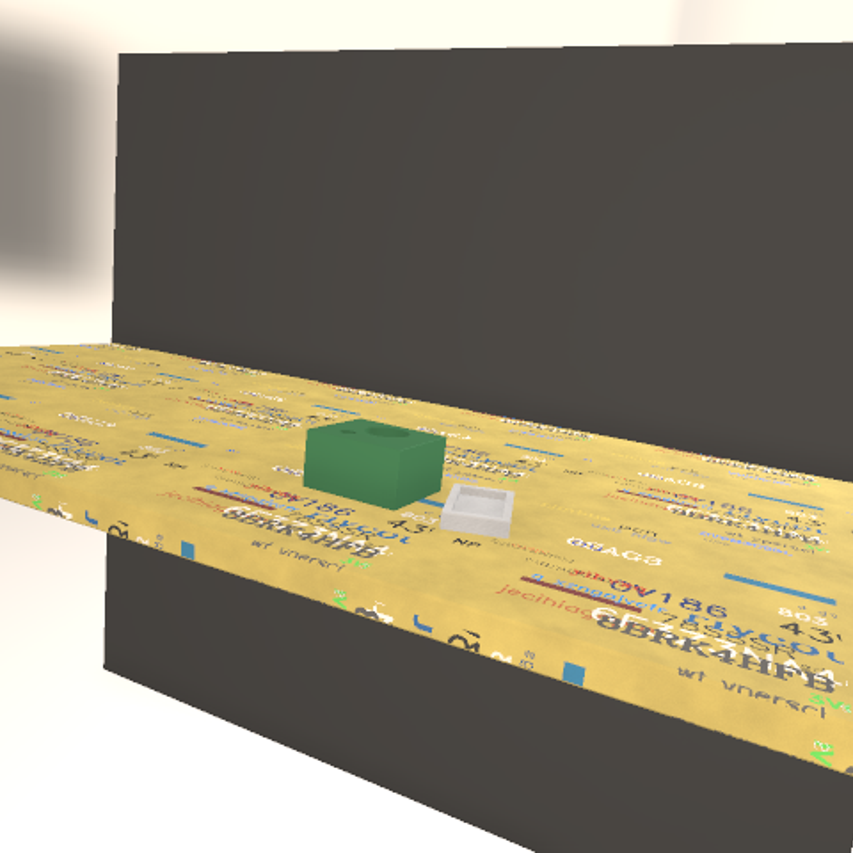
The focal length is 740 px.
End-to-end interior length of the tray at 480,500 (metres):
0.080 meters
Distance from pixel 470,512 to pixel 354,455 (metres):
0.116 meters
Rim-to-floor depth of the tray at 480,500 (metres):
0.008 meters
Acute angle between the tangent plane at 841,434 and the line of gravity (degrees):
0 deg
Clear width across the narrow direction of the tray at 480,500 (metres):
0.044 meters
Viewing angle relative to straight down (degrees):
79 deg
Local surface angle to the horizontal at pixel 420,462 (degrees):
90 deg
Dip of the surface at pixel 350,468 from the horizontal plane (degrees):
90 deg
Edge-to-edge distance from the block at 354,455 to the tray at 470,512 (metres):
0.020 meters
